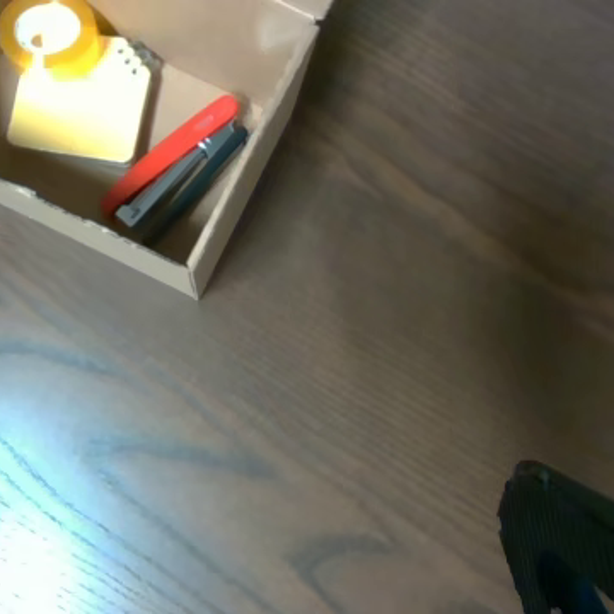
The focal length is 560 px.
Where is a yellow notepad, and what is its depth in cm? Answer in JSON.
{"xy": [75, 116], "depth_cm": 33.6}
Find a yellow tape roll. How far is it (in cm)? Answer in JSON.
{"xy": [50, 40], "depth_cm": 33.3}
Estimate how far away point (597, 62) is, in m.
0.367
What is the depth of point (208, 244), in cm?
25.6
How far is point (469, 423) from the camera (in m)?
0.336
